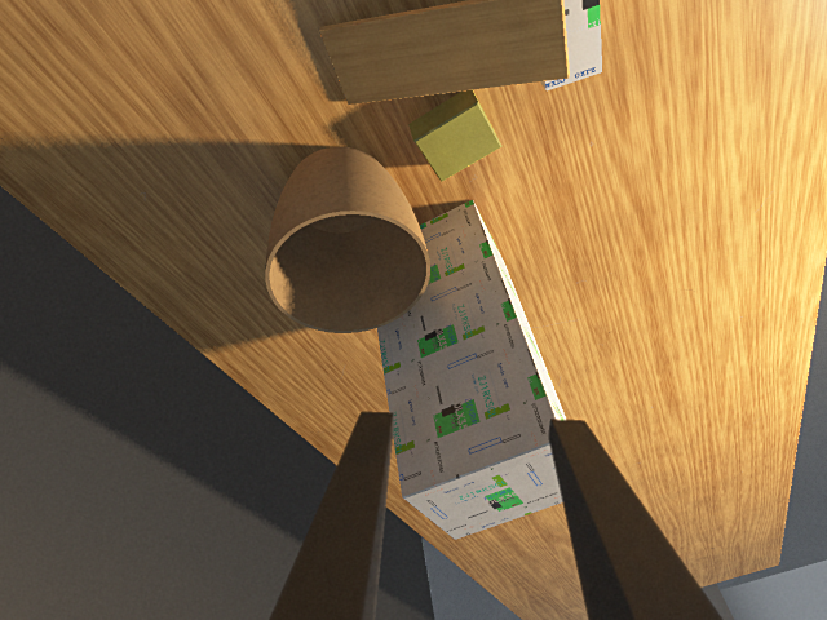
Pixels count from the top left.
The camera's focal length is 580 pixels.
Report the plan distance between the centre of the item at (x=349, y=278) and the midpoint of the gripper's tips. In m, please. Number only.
0.118

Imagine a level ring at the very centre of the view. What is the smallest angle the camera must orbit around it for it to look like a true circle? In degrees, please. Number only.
47

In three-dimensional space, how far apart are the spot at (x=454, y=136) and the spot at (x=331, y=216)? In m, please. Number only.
0.099

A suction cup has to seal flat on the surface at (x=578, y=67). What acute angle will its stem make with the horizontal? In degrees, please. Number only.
90

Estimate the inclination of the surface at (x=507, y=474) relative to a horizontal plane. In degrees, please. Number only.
0

